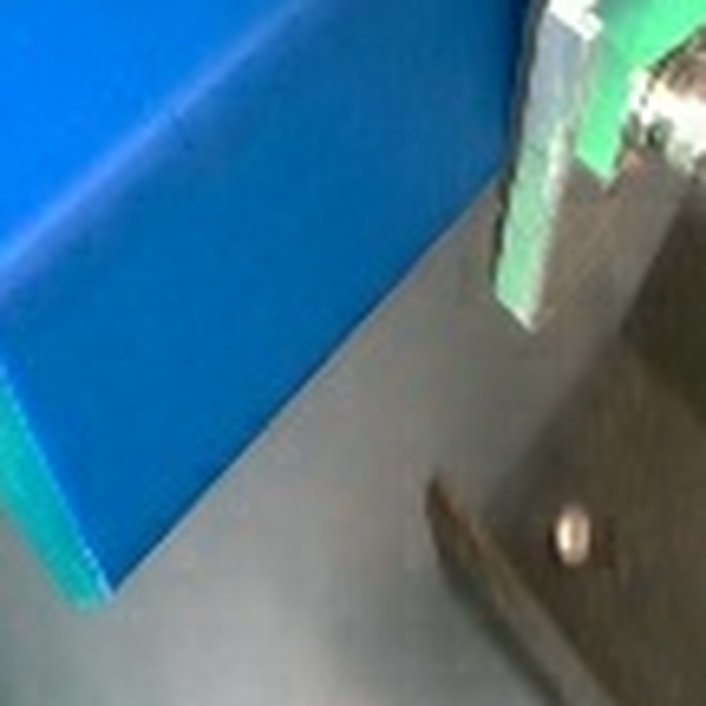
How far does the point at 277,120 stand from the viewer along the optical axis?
0.353 feet

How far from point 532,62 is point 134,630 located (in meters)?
0.233

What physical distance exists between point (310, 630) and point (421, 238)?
0.190 m

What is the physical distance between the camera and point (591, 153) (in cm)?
12.3

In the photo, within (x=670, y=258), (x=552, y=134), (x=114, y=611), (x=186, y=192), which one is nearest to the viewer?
(x=186, y=192)

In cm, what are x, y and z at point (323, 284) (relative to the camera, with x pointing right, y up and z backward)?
(-0.4, 0.6, -12.4)

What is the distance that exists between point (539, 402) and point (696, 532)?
5.4 centimetres

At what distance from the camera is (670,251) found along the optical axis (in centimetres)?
29.5

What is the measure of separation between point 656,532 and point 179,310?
220 millimetres

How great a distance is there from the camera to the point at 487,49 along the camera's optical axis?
132 millimetres

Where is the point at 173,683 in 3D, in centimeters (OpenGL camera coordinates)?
(-5.5, -7.5, -31.2)

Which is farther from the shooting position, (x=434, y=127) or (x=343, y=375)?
(x=343, y=375)

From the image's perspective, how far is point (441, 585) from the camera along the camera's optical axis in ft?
1.009

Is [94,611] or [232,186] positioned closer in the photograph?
[232,186]

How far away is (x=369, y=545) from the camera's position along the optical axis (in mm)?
314

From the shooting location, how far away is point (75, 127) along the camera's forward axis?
98 millimetres

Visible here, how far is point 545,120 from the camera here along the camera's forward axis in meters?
0.125

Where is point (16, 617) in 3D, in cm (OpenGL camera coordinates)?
(-10.7, -6.3, -32.5)

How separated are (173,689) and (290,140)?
0.745ft

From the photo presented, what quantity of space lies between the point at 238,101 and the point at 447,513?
0.498 ft

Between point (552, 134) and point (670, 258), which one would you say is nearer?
point (552, 134)

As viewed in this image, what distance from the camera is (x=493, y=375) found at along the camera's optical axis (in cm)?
32.3

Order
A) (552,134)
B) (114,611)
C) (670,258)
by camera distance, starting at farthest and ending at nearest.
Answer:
(114,611)
(670,258)
(552,134)
